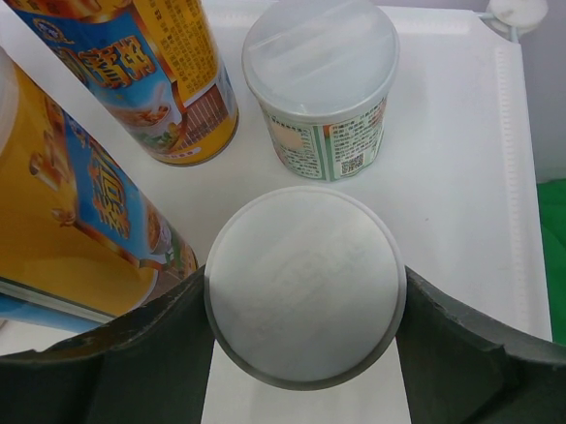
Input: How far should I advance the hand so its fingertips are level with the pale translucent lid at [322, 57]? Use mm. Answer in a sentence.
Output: The along-axis distance from the fingertips to the pale translucent lid at [322, 57] works out to 77 mm.
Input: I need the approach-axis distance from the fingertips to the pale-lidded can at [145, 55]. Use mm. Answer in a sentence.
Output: Ignoring sideways offset, the pale-lidded can at [145, 55] is ahead of the fingertips along the gripper's pointing direction by 68 mm.
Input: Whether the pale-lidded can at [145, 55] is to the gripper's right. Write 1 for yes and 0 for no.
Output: 0
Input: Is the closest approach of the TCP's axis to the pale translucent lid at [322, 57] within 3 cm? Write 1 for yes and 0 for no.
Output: 0
